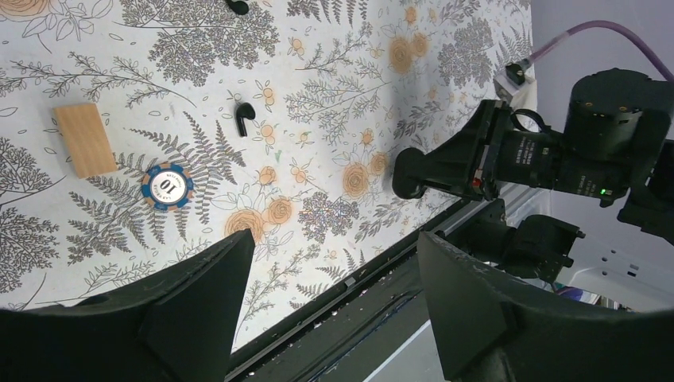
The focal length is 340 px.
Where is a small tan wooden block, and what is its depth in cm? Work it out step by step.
Pixel: (78, 117)
Edges: (73, 105), (98, 174)
Size in the image = sqrt((98 - 73)**2 + (174 - 105)**2) = 73 px
True size ~ 5.0 cm
Depth = focal length * true size / size in the image = 340 * 5.0 / 73 = 23.3 cm
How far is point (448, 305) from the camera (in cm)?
10.8
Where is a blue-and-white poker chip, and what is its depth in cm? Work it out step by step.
Pixel: (167, 189)
Edges: (167, 163), (167, 210)
Size in the image = 210 - 163 = 47 px
True size ~ 3.9 cm
Depth = focal length * true size / size in the image = 340 * 3.9 / 47 = 28.2 cm
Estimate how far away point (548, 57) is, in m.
0.653
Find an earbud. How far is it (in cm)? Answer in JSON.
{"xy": [244, 111], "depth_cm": 31.3}
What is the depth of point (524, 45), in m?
0.625
